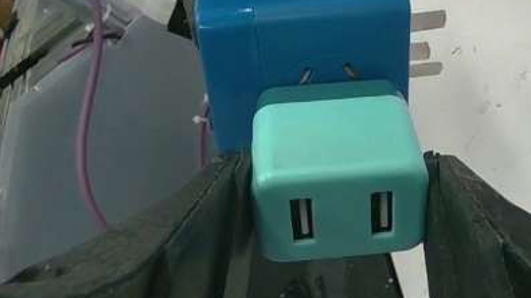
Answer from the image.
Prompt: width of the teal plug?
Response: 3.7 cm

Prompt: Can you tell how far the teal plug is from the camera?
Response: 12.7 cm

